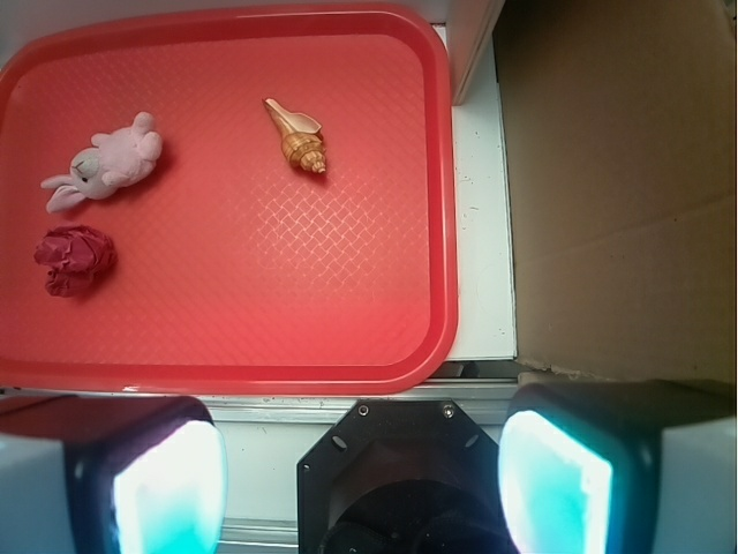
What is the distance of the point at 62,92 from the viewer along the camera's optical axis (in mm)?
312

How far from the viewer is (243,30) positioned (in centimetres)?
30.5

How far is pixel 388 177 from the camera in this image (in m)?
0.297

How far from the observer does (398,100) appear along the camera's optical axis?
0.302 metres

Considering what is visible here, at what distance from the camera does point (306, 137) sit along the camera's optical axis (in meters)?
0.273

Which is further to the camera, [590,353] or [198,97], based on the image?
[198,97]

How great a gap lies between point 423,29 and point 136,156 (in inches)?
9.61

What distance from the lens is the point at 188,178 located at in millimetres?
301

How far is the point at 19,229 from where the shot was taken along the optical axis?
0.992 ft

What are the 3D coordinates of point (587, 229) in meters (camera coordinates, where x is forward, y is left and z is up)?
(0.198, -0.127, 0.029)

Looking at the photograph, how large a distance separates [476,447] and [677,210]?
0.623 ft

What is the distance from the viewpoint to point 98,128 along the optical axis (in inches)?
12.09

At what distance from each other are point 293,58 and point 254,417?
290mm

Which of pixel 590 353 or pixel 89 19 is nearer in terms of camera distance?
pixel 590 353

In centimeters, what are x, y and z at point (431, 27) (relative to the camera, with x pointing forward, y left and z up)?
(29.9, -6.6, 20.8)

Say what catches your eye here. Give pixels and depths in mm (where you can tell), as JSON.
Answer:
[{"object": "bunny", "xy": [106, 165], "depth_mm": 270}, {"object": "tray", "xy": [346, 300], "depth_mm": 290}, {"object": "cardboard panel", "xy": [623, 185]}]

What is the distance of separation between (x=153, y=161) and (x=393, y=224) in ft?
0.614
